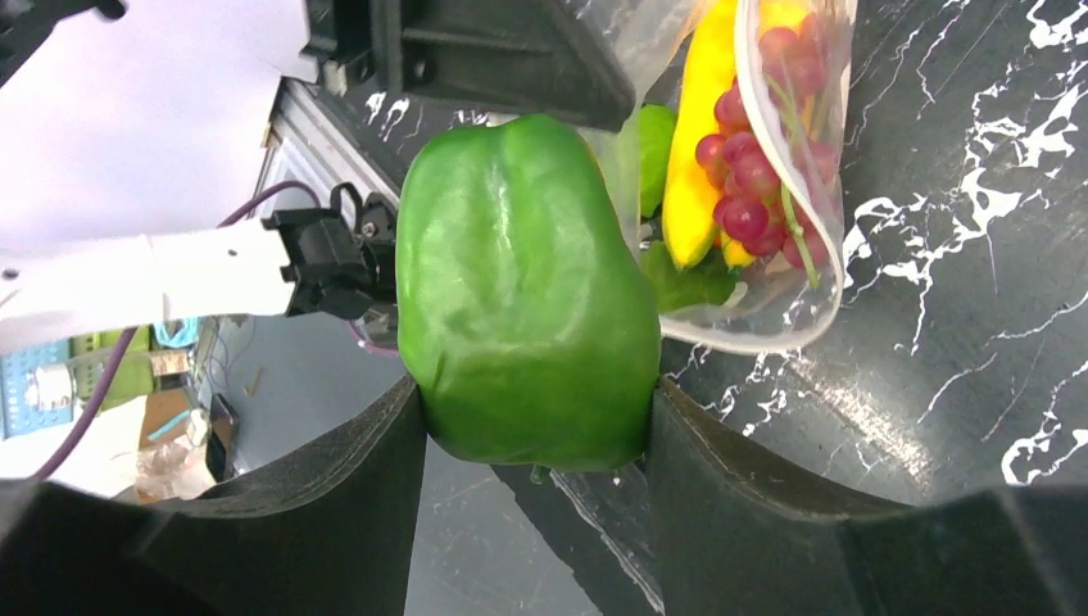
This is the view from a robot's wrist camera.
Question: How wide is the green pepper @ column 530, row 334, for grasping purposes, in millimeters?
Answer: About 60mm.

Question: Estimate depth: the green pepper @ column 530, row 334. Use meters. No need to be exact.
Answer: Roughly 0.12m.

